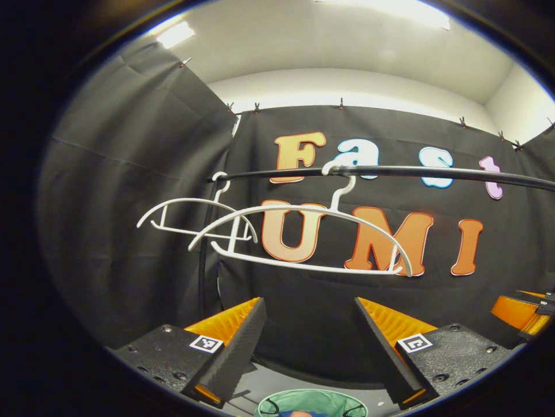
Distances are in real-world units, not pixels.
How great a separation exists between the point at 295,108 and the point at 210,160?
634 mm

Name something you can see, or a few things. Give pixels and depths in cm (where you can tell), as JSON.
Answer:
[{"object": "laundry hamper", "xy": [313, 406]}, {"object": "black rail", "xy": [463, 172], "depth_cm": 16.9}]

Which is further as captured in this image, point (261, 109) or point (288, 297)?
point (261, 109)

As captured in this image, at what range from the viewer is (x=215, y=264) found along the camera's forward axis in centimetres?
92.5

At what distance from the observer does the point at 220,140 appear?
1.029 meters

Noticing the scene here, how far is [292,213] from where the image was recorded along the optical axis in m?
0.889

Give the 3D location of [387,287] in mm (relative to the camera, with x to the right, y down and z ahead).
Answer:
(473, 407, 646)

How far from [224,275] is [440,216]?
3.771ft

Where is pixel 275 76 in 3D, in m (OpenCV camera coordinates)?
(-0.126, -1.754, 1.655)

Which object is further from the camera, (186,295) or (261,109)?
(261,109)

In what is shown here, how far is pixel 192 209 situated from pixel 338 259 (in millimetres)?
747

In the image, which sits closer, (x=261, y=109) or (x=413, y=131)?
(x=413, y=131)

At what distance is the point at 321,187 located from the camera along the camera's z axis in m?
0.852

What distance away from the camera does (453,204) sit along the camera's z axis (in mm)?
572

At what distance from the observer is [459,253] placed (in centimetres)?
51.4

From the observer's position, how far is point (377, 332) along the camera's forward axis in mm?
79

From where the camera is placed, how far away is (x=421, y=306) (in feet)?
1.809

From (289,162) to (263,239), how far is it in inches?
18.47
